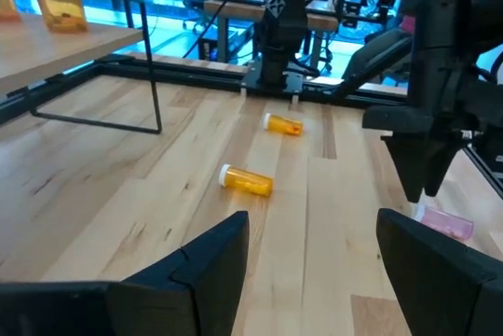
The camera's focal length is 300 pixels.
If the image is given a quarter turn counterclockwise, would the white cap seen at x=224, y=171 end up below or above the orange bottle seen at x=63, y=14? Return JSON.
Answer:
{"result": "above"}
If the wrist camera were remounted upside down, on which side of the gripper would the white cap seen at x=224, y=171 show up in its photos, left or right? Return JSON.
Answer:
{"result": "right"}
